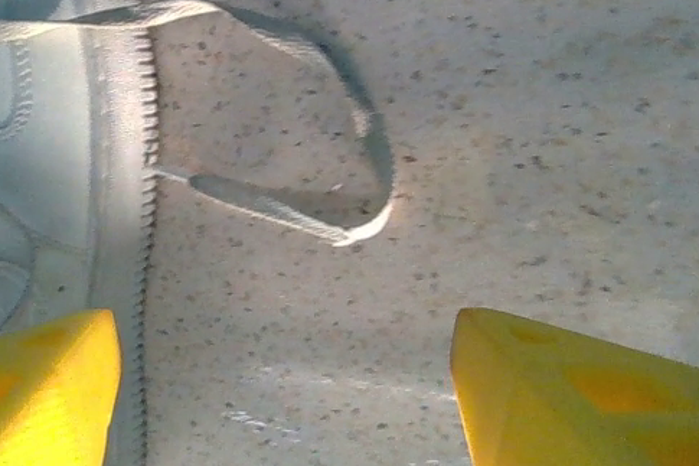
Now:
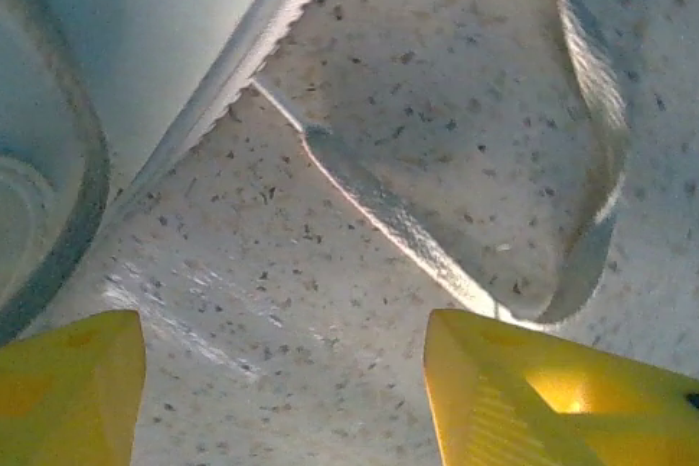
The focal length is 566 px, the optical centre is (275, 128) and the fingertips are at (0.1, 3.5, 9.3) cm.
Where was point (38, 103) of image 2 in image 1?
out of view
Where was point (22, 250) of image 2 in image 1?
[25, 306]
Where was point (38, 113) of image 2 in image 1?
out of view
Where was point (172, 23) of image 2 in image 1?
[47, 168]
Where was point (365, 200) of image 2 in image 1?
[241, 203]
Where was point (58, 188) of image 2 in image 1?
[26, 267]
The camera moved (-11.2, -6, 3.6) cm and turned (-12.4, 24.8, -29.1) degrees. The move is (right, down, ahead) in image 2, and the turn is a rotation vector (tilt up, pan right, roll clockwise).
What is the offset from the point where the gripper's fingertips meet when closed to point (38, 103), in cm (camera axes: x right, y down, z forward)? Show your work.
In image 1: out of view, so can't triangulate
Depth by eye ≈ 8.5 cm
Right of the camera = (x - centre x) · depth / focal length = (38 - 275) · 8.5 / 566 = -3.6 cm
Down from the camera = (y - centre y) · depth / focal length = (103 - 128) · 8.5 / 566 = -0.4 cm
From the fingertips = (right, down, depth) - fingertips = (-3.6, -0.4, 8.5) - (0.1, 3.5, 9.3) = (-3.7, -3.9, -0.8) cm
Between the fingers? no
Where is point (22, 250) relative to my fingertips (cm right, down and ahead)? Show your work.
In image 1: (25, 306)
Lens distortion: small
Without the rotation = (25, 306) rotated by (12.4, -24.8, 29.1) degrees = (-398, -48)
Shift in x = -398 - 22 = -420 px
Pixels from centre = -398 - 275 = -673 px
Depth = (focal length · move right - pixels from centre · move ahead) / shift = (566 · (-11.2) - (-673) · 3.6) / (-420) = (-6339.2 - (-2422.8)) / (-420) = -3916.4 / (-420) = 9.3 cm
Right of the camera = (x - centre x) · depth / focal length = (22 - 275) · 9.3 / 566 = -4.2 cm
Down from the camera = (y - centre y) · depth / focal length = (250 - 128) · 9.3 / 566 = 2.0 cm
From the fingertips = (right, down, depth) - fingertips = (-4.2, 2.0, 9.3) - (0.1, 3.5, 9.3) = (-4.3, -1.5, 0.0) cm
Between the fingers? maybe
